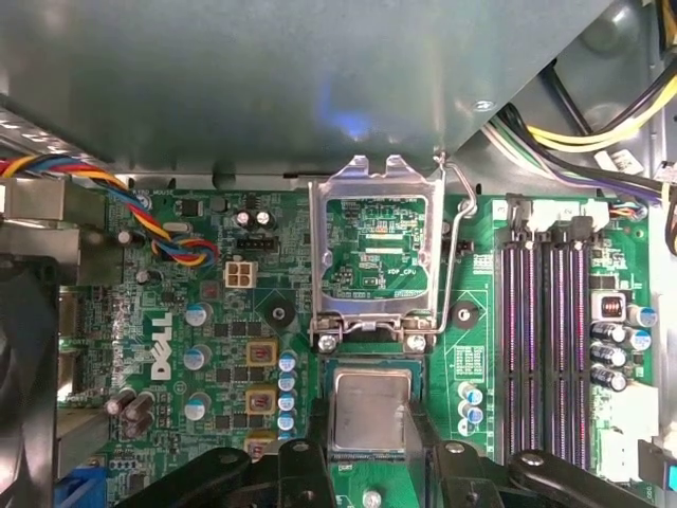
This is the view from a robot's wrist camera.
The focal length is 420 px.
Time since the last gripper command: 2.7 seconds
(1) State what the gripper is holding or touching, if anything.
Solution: The black gripper appears to be holding a square, silver-topped processor.
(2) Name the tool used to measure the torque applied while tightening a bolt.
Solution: a torque wrench
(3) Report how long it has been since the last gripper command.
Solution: 2.7 seconds
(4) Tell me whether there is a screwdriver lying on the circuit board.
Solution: No, there is no screwdriver on the board.
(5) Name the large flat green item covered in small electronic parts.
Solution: a computer motherboard
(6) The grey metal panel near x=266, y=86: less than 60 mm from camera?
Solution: Nope.
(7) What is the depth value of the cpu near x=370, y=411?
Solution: 165 mm.
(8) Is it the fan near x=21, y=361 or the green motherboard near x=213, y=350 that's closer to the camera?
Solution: The fan.
